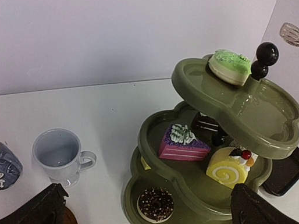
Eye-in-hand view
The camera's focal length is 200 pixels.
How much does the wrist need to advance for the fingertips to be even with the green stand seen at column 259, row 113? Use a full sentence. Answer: The green stand seen at column 259, row 113 lies ahead of the gripper tips, along the gripper axis, by 12.8 cm.
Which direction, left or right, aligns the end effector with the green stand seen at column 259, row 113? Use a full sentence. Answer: To grasp the green stand seen at column 259, row 113, the jaws have to slide right.
